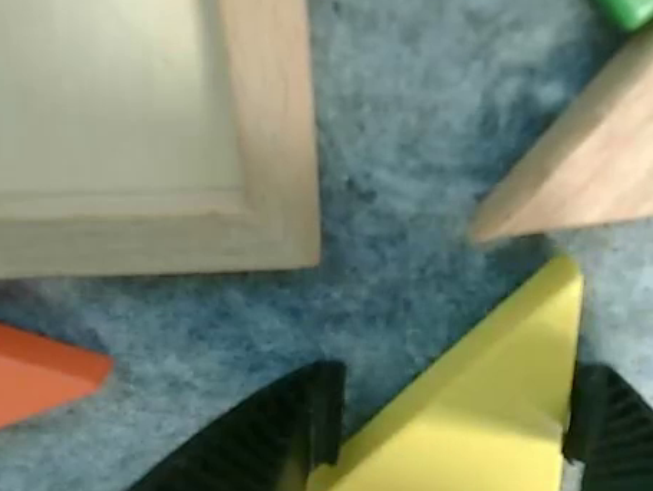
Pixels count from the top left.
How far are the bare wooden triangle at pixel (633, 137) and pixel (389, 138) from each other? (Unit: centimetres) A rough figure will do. 3
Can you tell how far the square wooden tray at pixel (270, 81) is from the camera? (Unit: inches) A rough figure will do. 3
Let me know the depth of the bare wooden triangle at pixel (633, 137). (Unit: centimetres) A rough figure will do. 8
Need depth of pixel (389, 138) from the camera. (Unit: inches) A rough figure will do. 4
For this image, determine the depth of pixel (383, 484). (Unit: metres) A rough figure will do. 0.12
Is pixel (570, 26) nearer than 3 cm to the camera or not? no
